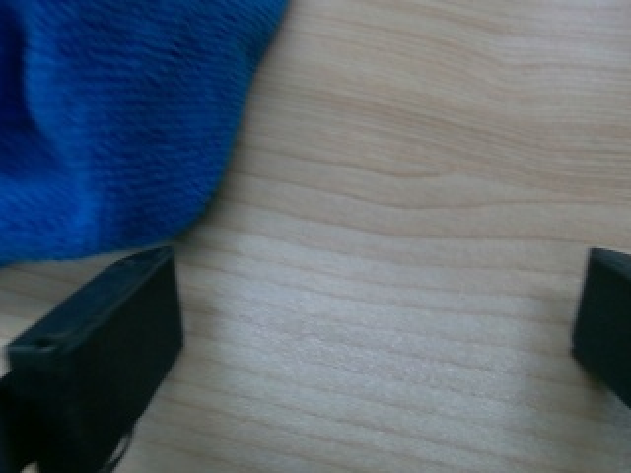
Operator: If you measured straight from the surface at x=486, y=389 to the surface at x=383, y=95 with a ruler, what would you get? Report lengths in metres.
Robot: Roughly 0.088 metres.
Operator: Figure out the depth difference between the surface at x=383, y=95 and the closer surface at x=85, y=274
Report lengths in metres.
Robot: Roughly 0.025 metres.
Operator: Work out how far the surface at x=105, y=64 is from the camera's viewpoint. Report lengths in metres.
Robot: Roughly 0.095 metres.
